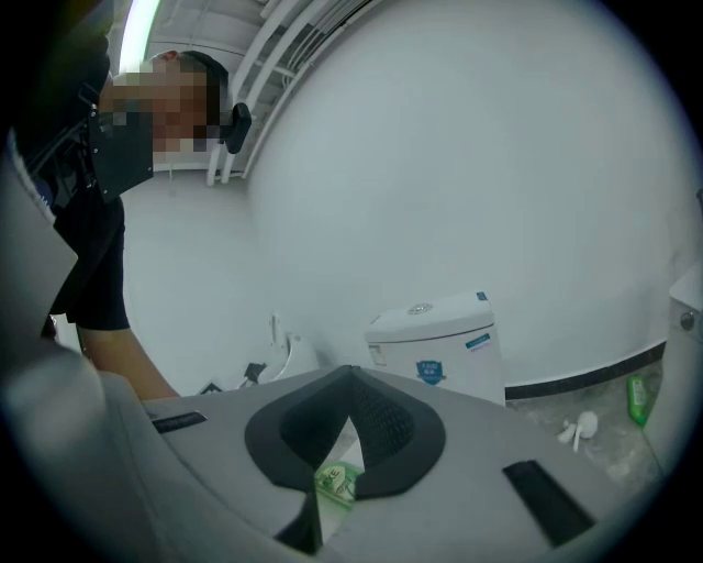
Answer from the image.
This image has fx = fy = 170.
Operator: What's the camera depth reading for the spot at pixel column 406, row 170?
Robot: From where the picture was taken, the spot at pixel column 406, row 170 is about 512 millimetres away.
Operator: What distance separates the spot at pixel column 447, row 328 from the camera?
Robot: The photo places the spot at pixel column 447, row 328 at a depth of 319 millimetres.
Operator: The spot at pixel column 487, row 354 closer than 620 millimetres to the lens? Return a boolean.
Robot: True
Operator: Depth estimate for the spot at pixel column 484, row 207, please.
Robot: The spot at pixel column 484, row 207 sits 386 millimetres from the camera.
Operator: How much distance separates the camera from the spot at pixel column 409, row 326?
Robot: Measured from the camera, the spot at pixel column 409, row 326 is 377 millimetres away.
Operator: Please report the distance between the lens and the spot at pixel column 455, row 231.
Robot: The distance between the lens and the spot at pixel column 455, row 231 is 455 millimetres.
